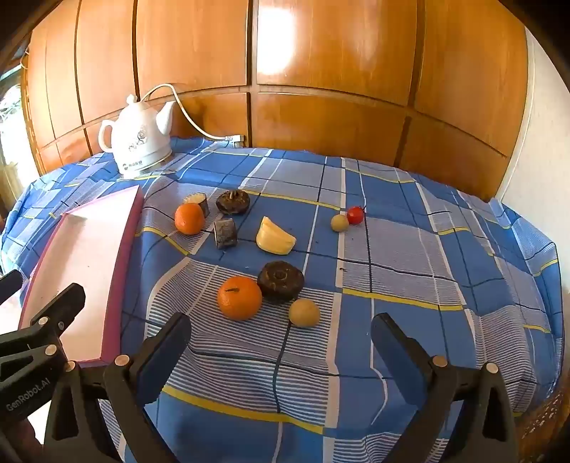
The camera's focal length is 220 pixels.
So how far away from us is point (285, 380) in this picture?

Approx. 130 mm.

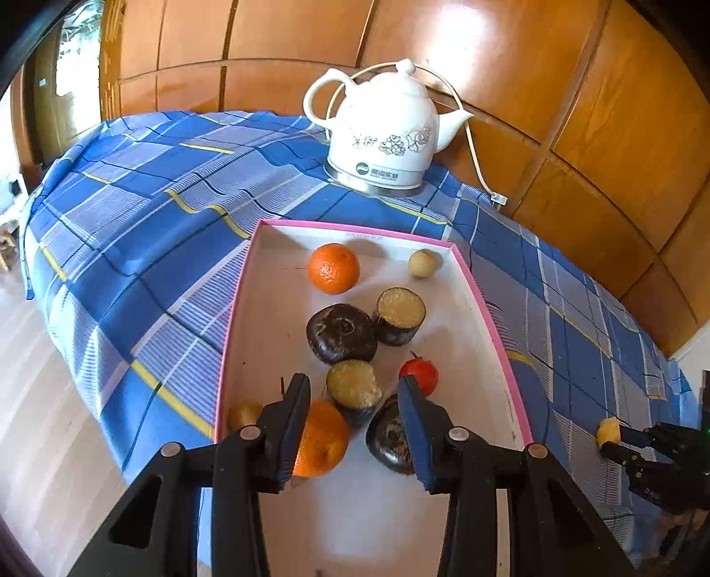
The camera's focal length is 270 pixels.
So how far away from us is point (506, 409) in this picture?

Approx. 167 mm.

